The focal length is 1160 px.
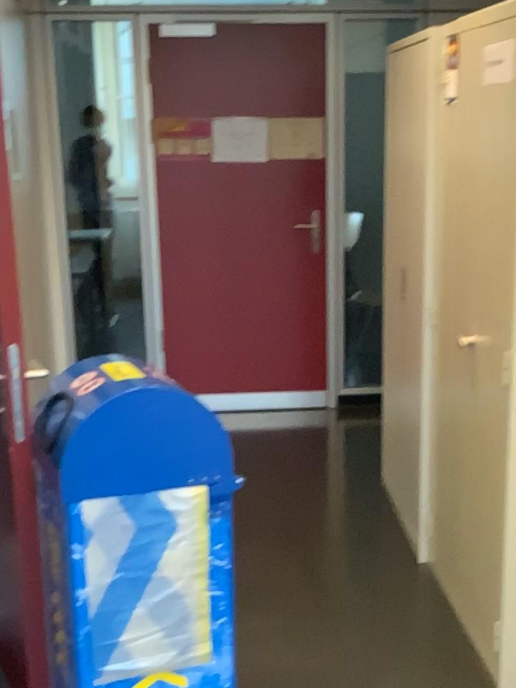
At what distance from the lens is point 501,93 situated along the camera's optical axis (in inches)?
126

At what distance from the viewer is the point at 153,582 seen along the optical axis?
98.4 inches

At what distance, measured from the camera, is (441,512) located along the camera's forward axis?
150 inches

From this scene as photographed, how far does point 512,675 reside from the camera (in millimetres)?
3277

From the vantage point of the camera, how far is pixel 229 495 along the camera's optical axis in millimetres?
3513

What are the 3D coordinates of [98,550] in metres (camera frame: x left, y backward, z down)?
(0.34, -2.45, 0.44)

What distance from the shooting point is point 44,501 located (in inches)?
104

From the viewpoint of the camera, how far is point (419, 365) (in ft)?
13.9

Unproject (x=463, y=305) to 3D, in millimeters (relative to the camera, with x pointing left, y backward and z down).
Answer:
(-637, -3603, -119)

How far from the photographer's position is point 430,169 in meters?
3.97

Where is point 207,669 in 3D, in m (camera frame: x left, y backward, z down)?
(0.12, -2.59, 0.74)

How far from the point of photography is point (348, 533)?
4.62m
